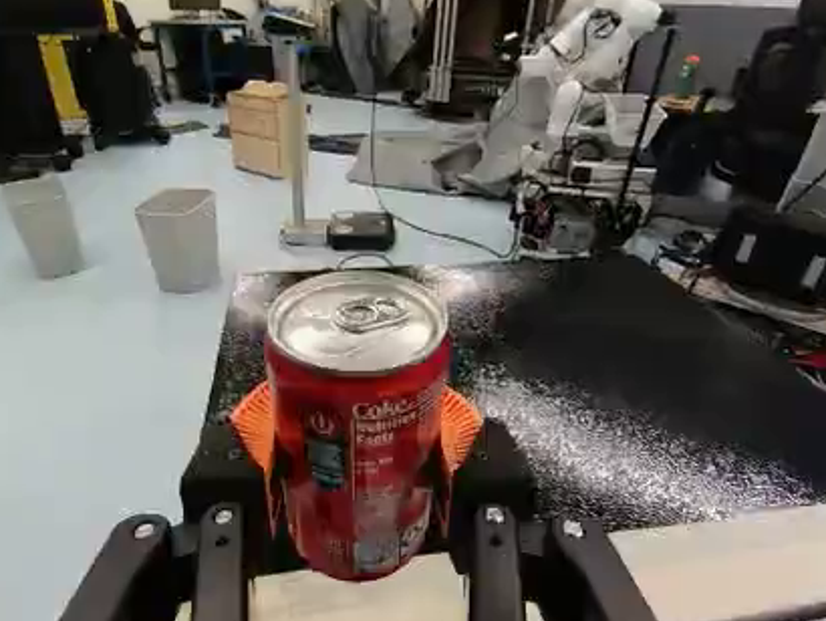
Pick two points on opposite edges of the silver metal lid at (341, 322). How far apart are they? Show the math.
Real span ≈ 5.5 cm
Endpoints: (268, 322), (446, 322)
Apparent span = 446 - 268 = 178 px
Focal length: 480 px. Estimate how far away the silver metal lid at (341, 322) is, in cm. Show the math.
Distance = focal length × real span / apparent span = 480 × 5.5 / 178 = 14.8 cm
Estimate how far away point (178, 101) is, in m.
6.395
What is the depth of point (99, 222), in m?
2.785
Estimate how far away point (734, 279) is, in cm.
139.3
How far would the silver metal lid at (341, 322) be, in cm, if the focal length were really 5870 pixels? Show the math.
Distance = focal length × real span / apparent span = 5870 × 5.5 / 178 = 181.4 cm
